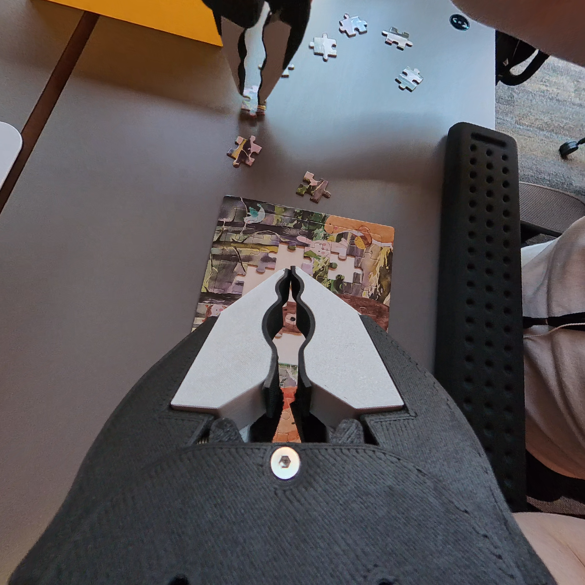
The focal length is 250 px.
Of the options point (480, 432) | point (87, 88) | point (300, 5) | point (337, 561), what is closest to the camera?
point (337, 561)

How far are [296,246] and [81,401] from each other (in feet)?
0.88

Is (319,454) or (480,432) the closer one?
(319,454)

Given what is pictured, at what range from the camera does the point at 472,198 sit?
1.020ft

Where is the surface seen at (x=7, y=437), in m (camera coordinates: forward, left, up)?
(0.224, 0.261, -0.133)

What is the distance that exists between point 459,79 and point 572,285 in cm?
34.4

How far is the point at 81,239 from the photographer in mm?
268

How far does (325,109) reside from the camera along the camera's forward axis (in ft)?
1.12

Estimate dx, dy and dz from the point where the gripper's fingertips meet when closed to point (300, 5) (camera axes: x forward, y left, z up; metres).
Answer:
(0.064, -0.007, 0.239)

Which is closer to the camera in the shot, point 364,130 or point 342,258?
point 342,258

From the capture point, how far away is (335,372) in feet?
0.24

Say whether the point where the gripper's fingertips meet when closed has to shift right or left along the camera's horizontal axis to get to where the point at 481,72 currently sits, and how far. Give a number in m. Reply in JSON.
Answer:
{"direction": "right", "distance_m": 0.301}

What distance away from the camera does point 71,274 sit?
0.26 meters

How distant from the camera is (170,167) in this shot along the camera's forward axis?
0.977ft

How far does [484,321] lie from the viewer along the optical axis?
276mm

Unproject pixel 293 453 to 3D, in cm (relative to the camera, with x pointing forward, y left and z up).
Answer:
(5.2, 0.0, -3.4)

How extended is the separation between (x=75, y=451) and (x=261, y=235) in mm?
278

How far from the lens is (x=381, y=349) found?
0.08m

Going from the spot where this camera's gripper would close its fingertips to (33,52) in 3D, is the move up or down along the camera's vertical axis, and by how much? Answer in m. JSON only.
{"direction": "up", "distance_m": 0.289}

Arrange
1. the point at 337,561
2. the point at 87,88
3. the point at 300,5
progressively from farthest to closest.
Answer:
the point at 87,88
the point at 300,5
the point at 337,561

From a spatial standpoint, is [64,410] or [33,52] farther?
[33,52]

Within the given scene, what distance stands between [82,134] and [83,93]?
6.0 cm

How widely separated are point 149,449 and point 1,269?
338 mm

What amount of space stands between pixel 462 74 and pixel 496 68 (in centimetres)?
82.8

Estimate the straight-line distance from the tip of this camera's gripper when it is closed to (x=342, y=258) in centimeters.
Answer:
15.9

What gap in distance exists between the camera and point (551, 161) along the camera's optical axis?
1324 mm

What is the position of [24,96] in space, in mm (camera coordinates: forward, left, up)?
(297, 324, 237)
